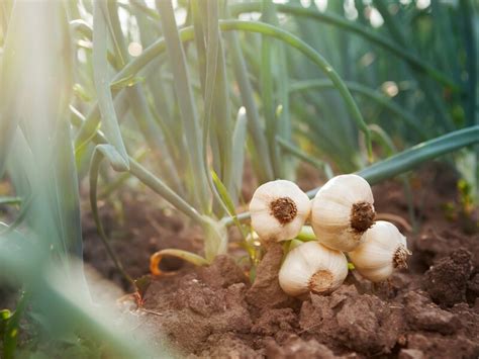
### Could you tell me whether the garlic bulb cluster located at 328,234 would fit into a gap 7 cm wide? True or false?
false

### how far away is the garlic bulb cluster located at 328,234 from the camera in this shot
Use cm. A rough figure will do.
67 cm

